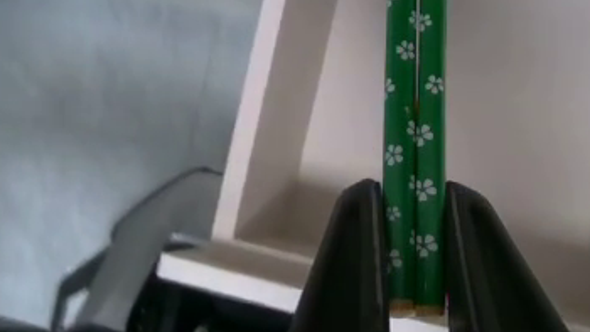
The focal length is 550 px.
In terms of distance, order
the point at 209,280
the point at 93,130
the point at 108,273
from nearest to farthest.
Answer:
the point at 209,280 < the point at 108,273 < the point at 93,130

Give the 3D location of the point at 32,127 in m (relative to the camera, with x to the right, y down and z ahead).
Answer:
(-0.477, -0.068, 1.097)

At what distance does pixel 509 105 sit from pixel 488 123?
0.026 meters

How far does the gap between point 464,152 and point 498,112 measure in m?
0.048

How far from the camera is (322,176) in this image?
1.803 feet

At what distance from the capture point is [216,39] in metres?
0.957

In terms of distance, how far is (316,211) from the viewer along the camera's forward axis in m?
0.550

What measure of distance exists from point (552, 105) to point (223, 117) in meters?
0.607

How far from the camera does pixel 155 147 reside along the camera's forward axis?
1019 millimetres

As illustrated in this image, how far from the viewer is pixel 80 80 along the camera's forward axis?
1058 mm

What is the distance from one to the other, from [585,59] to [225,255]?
0.355m

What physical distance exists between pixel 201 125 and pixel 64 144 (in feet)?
0.899

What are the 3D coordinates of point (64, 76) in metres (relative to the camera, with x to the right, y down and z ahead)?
(-0.406, -0.157, 1.068)

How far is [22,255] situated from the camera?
110.7 centimetres

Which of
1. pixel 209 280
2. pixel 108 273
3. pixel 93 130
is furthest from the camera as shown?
pixel 93 130

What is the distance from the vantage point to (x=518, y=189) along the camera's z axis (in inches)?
19.22

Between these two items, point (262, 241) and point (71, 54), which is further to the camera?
point (71, 54)

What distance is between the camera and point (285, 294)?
36.0 cm

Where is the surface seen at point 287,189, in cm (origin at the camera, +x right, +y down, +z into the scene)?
(-0.6, 2.3, 53.1)

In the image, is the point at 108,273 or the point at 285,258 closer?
the point at 285,258

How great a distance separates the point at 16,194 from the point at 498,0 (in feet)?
3.136

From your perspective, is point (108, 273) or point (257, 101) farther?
point (108, 273)

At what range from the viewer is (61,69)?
1069 mm
